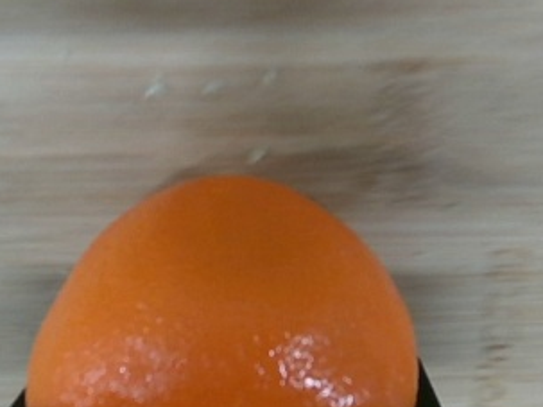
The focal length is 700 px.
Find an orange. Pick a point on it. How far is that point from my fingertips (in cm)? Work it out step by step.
Where the fingertips would meet: at (232, 385), depth ~ 16.4 cm
Orange: at (224, 366), depth ~ 10.9 cm
Ahead = object depth - fingertip depth = 10.9 - 16.4 = -5.5 cm
Right of the fingertips ~ 0.2 cm
Down from the fingertips ~ -2.4 cm
Straight-line distance = sqrt(ahead**2 + right**2 + down**2) = sqrt((-5.5)**2 + 0.2**2 + (-2.4)**2) = 6.0 cm
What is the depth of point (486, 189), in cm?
16.5
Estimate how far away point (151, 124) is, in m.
0.156
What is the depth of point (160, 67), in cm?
15.1
